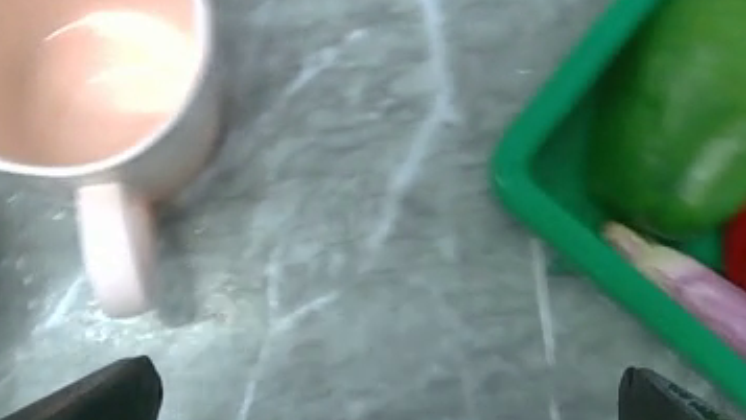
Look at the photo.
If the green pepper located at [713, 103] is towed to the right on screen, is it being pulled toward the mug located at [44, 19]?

no

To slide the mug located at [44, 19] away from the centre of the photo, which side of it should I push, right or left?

right

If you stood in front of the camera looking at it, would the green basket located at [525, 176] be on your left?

yes

